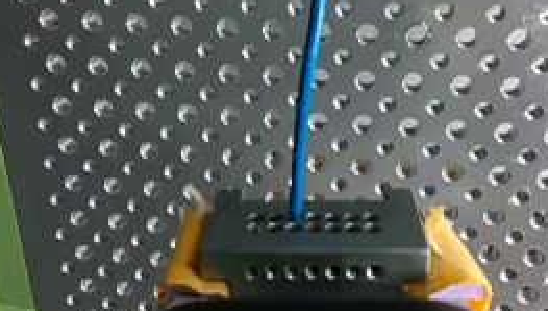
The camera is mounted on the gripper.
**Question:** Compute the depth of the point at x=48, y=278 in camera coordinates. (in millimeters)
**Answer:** 342

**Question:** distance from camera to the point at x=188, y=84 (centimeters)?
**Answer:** 28.1

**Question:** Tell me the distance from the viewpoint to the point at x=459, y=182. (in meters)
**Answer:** 0.275

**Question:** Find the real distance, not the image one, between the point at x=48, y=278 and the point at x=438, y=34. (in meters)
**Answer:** 0.236

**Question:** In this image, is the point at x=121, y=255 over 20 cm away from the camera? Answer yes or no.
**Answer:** Yes.

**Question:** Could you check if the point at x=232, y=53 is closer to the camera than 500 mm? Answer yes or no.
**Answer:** Yes.

